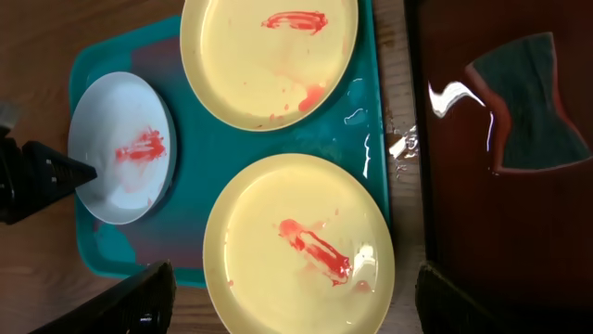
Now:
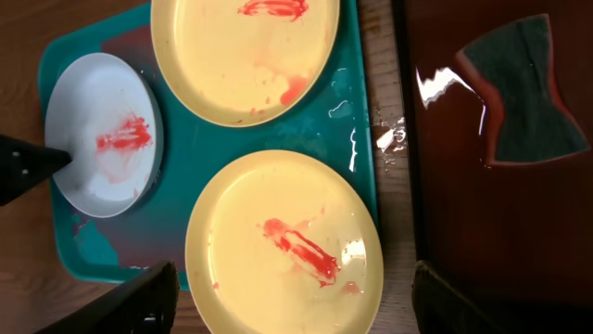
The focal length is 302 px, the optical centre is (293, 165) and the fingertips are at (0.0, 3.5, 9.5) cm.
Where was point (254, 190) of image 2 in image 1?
[271, 192]
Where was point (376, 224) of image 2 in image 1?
[389, 226]
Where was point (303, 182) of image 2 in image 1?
[318, 184]
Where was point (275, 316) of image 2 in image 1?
[288, 314]
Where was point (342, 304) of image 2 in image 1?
[353, 303]
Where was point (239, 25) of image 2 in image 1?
[262, 37]
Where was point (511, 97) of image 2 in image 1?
[518, 108]
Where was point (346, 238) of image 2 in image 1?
[358, 239]
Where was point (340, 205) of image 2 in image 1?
[354, 207]
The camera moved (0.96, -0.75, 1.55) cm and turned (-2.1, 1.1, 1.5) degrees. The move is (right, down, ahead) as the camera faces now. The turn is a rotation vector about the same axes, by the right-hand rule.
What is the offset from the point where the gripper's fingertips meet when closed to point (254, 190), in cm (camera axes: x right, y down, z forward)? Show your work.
Same point in image 1: (271, 192)
Lens distortion: small
With the camera's turn undone = (271, 192) rotated by (2.1, -1.1, -1.5) degrees = (266, 182)
Shift in x = 266 - 254 = 12 px
Pixels from centre = 266 - 293 = -27 px
Depth = (focal length * move right - pixels from centre * move ahead) / shift = (302 * 0.96 - (-27) * 1.55) / 12 = (289.92 - (-41.85)) / 12 = 331.77 / 12 = 27.6 cm
Right of the camera = (x - centre x) * depth / focal length = (254 - 293) * 27.6 / 302 = -3.6 cm
Down from the camera = (y - centre y) * depth / focal length = (190 - 165) * 27.6 / 302 = 2.3 cm
From the fingertips = (right, down, depth) - fingertips = (-3.6, 2.3, 27.6) - (0.0, 3.5, 9.5) = (-3.6, -1.2, 18.1) cm
Between the fingers? no
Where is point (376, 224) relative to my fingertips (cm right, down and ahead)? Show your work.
Same point in image 1: (389, 226)
Lens distortion: small
With the camera's turn undone = (389, 226) rotated by (2.1, -1.1, -1.5) degrees = (383, 212)
Shift in y = 212 - 224 = -12 px
Pixels from centre = 212 - 165 = 47 px
Depth = (focal length * move down - pixels from centre * move ahead) / shift = (302 * (-0.75) - 47 * 1.55) / (-12) = (-226.5 - 72.85) / (-12) = -299.35 / (-12) = 24.9 cm
Right of the camera = (x - centre x) * depth / focal length = (376 - 293) * 24.9 / 302 = 6.8 cm
Down from the camera = (y - centre y) * depth / focal length = (224 - 165) * 24.9 / 302 = 4.9 cm
From the fingertips = (right, down, depth) - fingertips = (6.8, 4.9, 24.9) - (0.0, 3.5, 9.5) = (6.8, 1.4, 15.4) cm
Between the fingers? no
